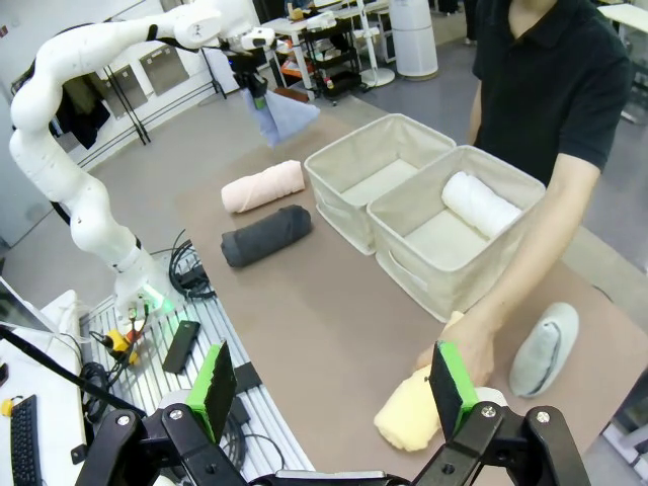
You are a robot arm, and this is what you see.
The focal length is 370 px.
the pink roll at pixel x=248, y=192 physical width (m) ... 0.08
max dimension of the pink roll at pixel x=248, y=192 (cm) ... 21
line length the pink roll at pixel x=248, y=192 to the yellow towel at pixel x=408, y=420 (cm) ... 66
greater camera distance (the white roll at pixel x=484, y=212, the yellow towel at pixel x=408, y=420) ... white roll
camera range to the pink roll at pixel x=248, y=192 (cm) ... 91
